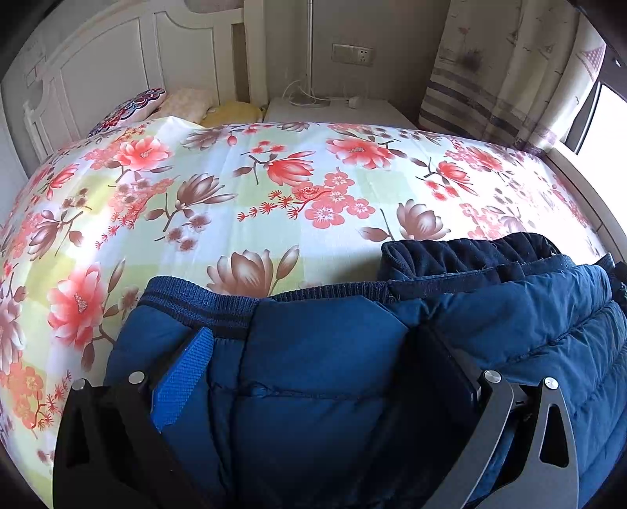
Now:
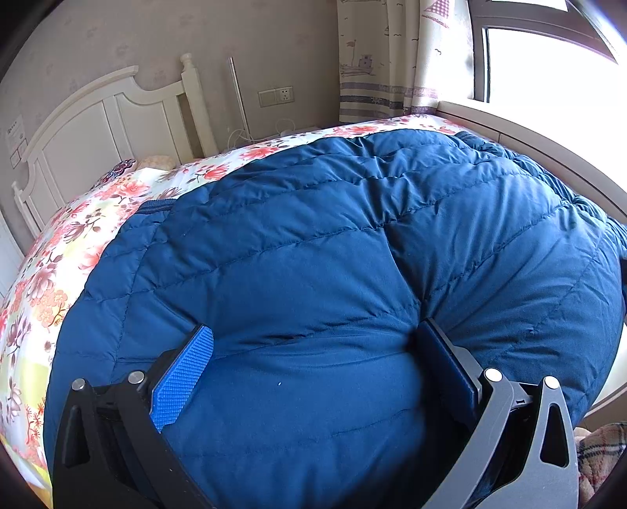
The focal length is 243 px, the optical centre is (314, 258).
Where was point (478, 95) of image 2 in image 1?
[570, 142]
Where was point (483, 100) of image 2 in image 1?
[573, 150]
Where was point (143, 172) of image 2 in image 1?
[165, 124]
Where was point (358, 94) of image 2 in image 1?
[455, 89]
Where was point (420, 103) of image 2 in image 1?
[538, 143]
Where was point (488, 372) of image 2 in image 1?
on the gripper
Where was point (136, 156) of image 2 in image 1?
[167, 85]
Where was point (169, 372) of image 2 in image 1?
on the gripper
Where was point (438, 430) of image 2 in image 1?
on the gripper
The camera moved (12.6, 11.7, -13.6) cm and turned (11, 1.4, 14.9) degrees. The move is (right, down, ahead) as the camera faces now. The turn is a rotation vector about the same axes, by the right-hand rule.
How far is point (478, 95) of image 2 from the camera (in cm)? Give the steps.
In image 1: (570, 142)
Lens distortion: too large to triangulate
Estimated depth ≈ 67.5 cm
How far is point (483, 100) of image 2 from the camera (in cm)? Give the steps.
In image 1: (573, 150)
Lens distortion: too large to triangulate
Estimated depth ≈ 66.9 cm
